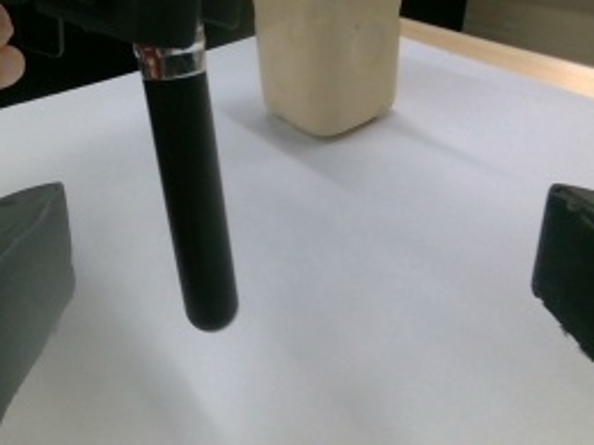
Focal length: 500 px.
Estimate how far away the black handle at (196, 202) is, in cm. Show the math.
Physical span ~ 1.4 cm
Opposite edges: (169, 207), (221, 199)
Span in pixels = sqrt((221 - 169)**2 + (207 - 199)**2) = 53 px
Distance = focal length * physical span / span in pixels = 500 * 1.4 / 53 = 13.2 cm
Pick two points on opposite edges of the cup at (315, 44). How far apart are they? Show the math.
Physical span ~ 9.5 cm
Opposite edges: (258, 44), (397, 44)
Span in pixels = 397 - 258 = 139 px
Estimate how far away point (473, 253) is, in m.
0.25
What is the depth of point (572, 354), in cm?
19.4
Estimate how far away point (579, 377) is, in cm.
18.6
